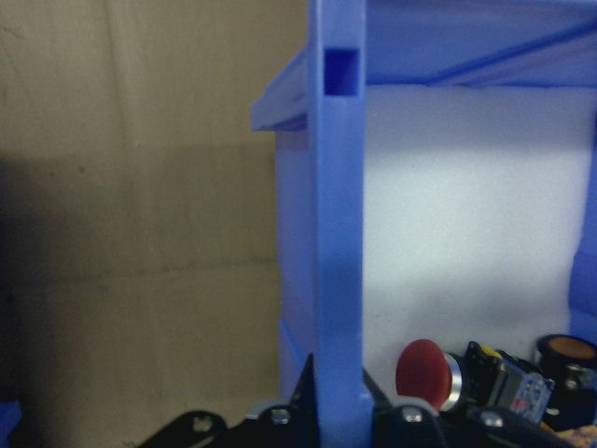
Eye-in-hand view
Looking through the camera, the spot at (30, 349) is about 11.7 in away.
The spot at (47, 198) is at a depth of 11.1 in.
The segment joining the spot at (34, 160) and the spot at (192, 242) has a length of 4.4 in.
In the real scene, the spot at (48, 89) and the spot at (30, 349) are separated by 6.9 in, point to point.
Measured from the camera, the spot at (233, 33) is 11.0 in away.
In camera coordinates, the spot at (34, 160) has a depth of 10.9 in.
